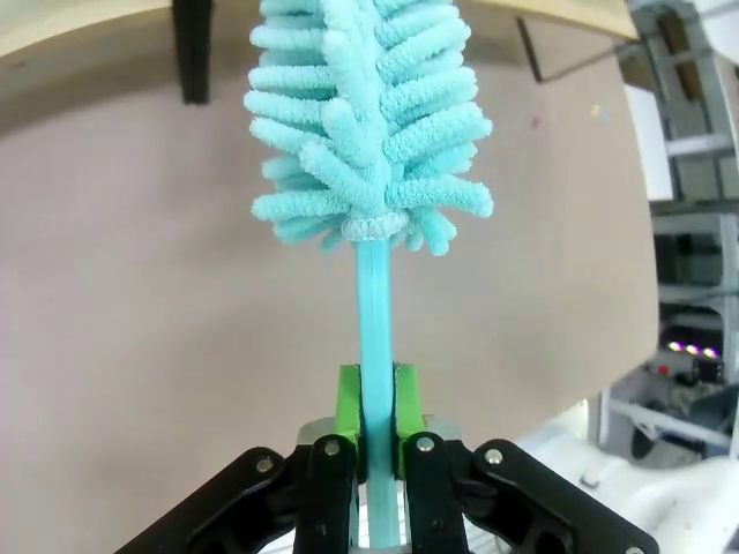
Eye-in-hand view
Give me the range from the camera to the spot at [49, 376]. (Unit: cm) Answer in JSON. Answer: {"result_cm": 29.2}
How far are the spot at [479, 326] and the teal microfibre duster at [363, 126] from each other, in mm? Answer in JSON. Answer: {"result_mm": 379}
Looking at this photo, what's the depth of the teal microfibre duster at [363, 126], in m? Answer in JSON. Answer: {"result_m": 0.097}
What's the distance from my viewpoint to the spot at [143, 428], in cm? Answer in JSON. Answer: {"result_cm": 32.8}
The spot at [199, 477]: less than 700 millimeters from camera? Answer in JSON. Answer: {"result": true}
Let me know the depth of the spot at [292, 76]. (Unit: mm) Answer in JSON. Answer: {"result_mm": 97}
